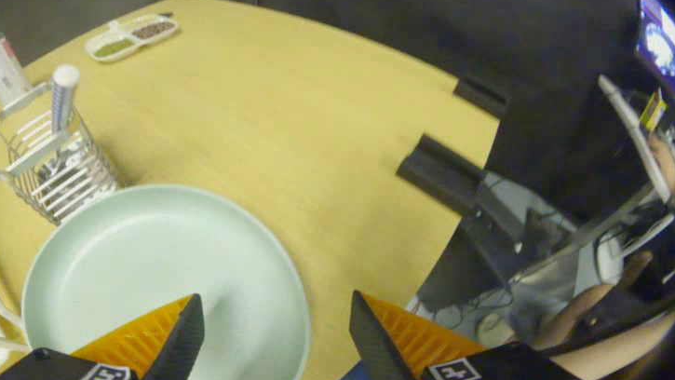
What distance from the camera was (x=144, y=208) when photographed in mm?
205

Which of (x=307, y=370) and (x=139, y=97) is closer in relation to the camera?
(x=307, y=370)

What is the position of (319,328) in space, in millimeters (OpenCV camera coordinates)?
(-8, 103, 180)

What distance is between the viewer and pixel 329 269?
0.206 m

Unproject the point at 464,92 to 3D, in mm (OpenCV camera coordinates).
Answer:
(166, -138, 347)

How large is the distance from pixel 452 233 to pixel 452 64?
838mm

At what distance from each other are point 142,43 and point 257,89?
0.265 metres

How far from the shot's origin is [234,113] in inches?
11.49

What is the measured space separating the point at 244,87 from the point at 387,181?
0.204 m

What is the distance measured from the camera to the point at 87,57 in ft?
1.207

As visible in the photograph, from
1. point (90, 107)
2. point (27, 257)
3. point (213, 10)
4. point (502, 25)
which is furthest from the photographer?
point (502, 25)

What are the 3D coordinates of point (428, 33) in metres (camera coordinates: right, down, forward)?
(0.306, -0.543, 0.796)

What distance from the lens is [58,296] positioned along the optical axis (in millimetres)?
148

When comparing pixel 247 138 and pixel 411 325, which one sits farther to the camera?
pixel 247 138

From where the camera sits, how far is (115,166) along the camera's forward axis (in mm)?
236

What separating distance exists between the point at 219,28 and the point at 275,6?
650 millimetres

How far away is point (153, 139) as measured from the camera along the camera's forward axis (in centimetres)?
26.0

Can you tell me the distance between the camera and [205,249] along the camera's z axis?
0.657ft

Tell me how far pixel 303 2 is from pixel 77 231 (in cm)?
104.5

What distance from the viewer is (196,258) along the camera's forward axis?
7.70 inches

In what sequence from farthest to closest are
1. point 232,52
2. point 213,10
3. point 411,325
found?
point 213,10, point 232,52, point 411,325

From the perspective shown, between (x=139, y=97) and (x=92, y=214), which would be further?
(x=139, y=97)

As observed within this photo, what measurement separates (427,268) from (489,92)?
10.99 inches
